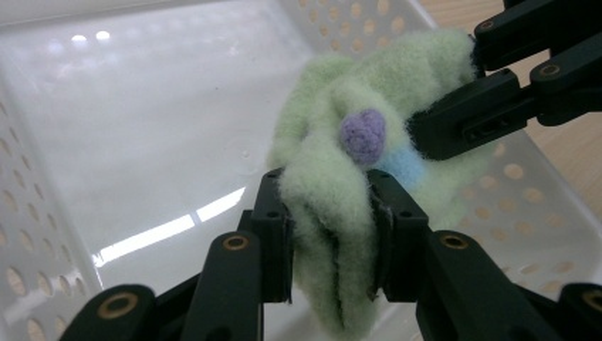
quick check: the spot at (341, 64) or the spot at (159, 157) closer to cam?
spot at (341, 64)
I'm checking: the spot at (513, 27) further than 270 millimeters from the camera? Write 1 for yes and 0 for no.
0
From where this photo was taken, how far away is the spot at (445, 201) in millimetres? Leave out the unit.
104
What's the camera's distance to the spot at (579, 118) in millimetres? Leave out the unit.
334
Any idea how far the spot at (341, 64) is from the spot at (513, 27) in millimetres? Leave out the unit.
64
How far away does the spot at (301, 84) sit from the point where this was shot in millimetres? Leave out the unit.
120
How far from the camera would you say the spot at (506, 151) is in millimetres? Leave out the unit.
165
